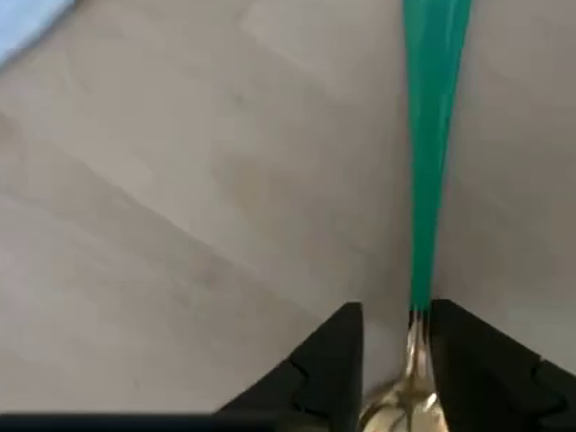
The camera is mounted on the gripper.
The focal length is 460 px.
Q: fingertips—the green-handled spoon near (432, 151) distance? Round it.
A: 4 centimeters.
